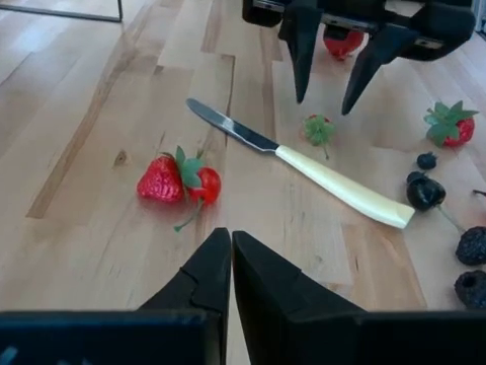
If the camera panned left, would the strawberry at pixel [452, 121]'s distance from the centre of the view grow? Yes.
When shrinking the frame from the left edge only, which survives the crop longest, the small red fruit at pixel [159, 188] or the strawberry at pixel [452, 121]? The strawberry.
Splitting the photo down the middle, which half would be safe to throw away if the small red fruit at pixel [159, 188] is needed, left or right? Right.
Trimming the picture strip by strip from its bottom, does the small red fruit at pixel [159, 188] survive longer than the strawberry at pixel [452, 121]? No.
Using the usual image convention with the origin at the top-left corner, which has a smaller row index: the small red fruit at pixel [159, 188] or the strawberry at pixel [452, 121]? The strawberry.
